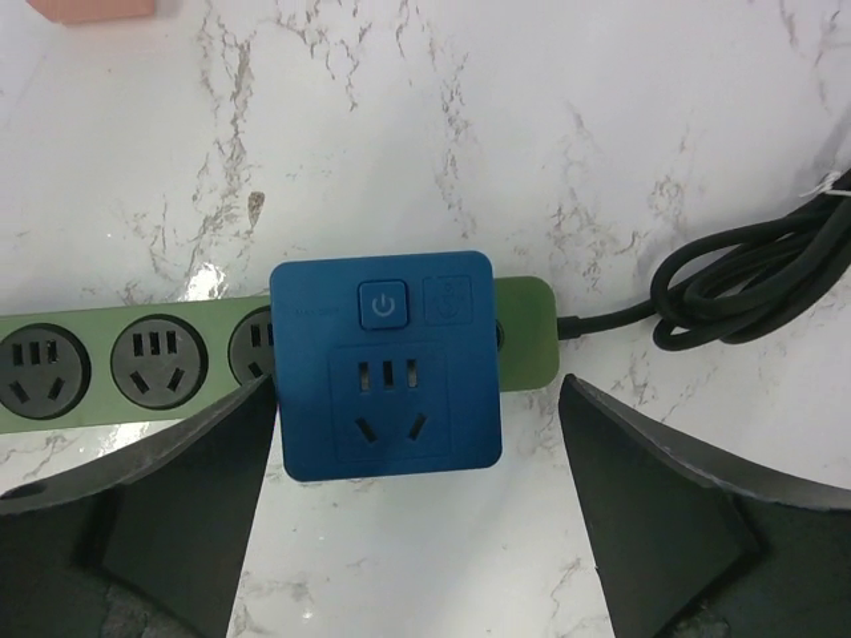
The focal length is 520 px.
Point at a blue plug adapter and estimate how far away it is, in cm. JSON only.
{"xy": [386, 366], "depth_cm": 14.1}
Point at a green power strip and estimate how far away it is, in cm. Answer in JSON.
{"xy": [133, 362], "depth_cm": 19.7}
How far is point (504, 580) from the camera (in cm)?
23.4
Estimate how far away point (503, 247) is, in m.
0.234
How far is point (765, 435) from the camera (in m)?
0.240
